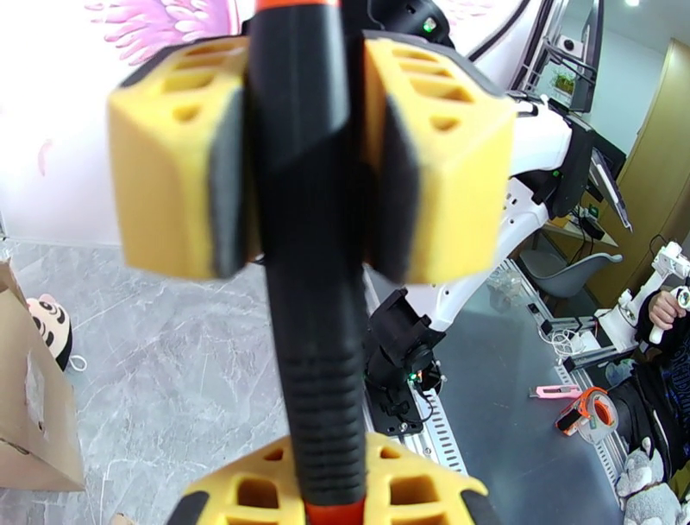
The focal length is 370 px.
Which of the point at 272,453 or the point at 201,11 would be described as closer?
the point at 272,453

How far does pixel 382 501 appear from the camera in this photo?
6.0 cm

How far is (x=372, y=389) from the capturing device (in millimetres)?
484

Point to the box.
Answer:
(26, 406)

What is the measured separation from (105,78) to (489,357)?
32.49 inches

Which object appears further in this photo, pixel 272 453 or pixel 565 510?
pixel 565 510

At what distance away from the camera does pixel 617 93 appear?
70.48 inches

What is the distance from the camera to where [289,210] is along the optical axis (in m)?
0.049

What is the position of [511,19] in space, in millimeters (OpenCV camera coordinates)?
(332, -475, 493)

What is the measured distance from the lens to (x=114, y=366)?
0.394 m

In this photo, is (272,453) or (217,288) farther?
(217,288)

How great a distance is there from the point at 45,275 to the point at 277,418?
447 millimetres

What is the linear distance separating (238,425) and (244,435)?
15 millimetres

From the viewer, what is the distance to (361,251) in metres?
0.055

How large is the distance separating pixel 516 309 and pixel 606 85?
2.510 meters

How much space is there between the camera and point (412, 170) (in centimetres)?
3.8

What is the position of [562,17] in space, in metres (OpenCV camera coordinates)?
(0.432, -0.481, 0.440)

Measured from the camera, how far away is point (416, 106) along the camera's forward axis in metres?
0.043
